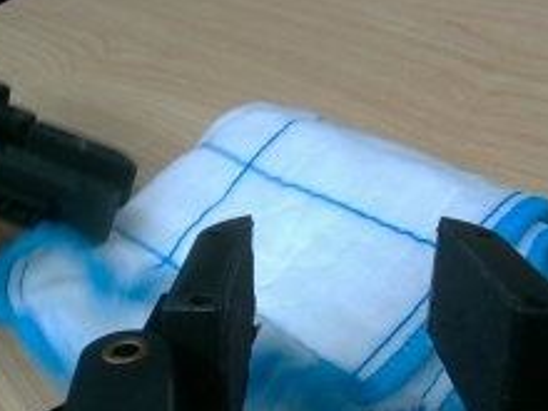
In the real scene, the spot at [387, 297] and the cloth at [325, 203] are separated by 4.1 cm, point to point.
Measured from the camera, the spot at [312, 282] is 16.2 cm away.
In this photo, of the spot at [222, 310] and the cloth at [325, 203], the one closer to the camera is the spot at [222, 310].
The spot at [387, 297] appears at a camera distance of 15.0 cm.
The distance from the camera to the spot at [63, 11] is 45.0 cm.
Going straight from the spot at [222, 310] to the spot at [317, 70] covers 22.9 cm.
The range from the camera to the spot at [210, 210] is 19.4 cm.
